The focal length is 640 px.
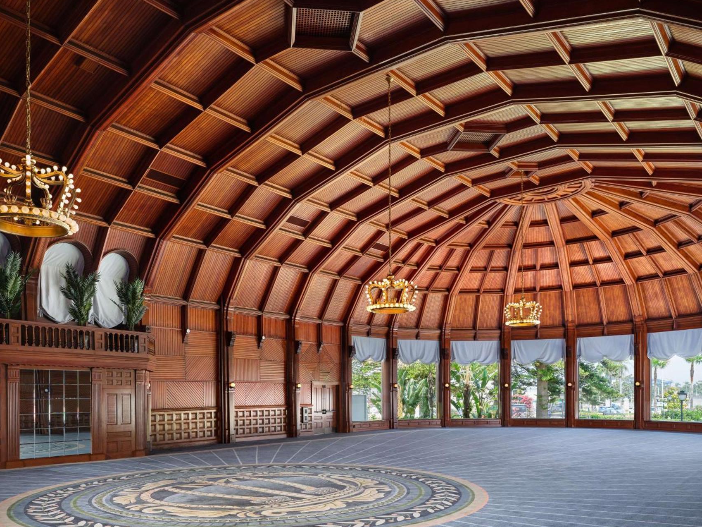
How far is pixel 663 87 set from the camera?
587 inches

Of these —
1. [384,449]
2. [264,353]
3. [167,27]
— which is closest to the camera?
[167,27]

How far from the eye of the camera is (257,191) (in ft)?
68.9

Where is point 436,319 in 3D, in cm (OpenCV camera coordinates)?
(432, 283, 3264)

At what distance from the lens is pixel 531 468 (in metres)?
15.9

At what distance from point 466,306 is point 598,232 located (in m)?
7.73

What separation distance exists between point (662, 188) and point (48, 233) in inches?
774

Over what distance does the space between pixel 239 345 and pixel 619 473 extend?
553 inches

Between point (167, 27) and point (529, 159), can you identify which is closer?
point (167, 27)

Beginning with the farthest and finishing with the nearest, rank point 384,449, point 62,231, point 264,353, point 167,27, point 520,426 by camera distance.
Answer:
1. point 520,426
2. point 264,353
3. point 384,449
4. point 167,27
5. point 62,231

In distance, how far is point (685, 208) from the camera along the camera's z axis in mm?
24116

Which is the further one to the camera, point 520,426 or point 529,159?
point 520,426

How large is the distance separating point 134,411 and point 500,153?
14246mm

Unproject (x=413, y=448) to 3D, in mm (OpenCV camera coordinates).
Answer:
(2028, 5983, 20694)

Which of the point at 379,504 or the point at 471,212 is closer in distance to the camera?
the point at 379,504

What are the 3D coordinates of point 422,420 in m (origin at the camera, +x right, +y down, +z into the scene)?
(3.52, 7.66, 31.36)

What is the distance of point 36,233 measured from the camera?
10719 mm

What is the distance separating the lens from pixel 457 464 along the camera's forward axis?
54.3ft

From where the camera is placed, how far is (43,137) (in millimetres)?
16252

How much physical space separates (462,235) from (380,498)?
19.2 meters

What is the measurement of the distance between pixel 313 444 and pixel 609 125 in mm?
13999

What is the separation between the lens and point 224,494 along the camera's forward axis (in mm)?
12080

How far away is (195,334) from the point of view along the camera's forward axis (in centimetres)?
2268
